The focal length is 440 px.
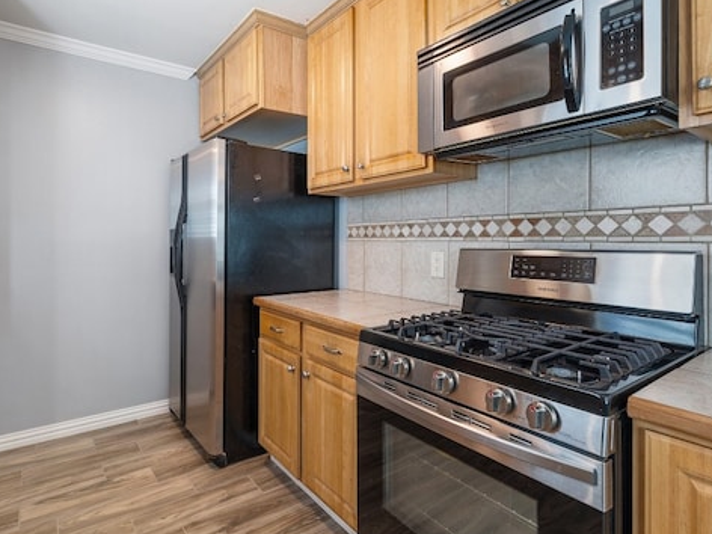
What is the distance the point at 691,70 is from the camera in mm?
1092

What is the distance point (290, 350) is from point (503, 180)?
3.88 feet

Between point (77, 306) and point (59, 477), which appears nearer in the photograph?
point (59, 477)

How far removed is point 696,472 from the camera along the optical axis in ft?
2.79

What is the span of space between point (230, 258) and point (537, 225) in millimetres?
1444

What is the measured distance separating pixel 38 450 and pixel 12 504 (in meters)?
0.55

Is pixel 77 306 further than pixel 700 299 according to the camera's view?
Yes

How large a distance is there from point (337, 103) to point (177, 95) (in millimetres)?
1478

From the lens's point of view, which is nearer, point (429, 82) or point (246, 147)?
point (429, 82)

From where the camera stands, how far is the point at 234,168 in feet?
7.26

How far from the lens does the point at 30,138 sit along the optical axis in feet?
7.91

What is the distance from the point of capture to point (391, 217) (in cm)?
234

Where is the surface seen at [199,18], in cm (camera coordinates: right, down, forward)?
(-86, -136, 227)

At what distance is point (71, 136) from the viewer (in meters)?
2.54

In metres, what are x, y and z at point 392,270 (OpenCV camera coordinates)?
(0.19, 0.01, 2.33)

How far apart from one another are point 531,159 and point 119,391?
2.75 meters

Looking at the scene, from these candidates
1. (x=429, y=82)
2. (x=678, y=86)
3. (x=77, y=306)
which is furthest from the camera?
(x=77, y=306)

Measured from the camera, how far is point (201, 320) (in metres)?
2.39

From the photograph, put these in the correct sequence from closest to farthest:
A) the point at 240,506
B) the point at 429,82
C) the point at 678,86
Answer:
the point at 678,86
the point at 429,82
the point at 240,506

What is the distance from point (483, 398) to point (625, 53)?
924mm

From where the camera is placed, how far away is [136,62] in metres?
2.73

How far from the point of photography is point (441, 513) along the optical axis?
4.23ft

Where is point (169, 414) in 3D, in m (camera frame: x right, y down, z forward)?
(-1.28, 1.00, 2.96)
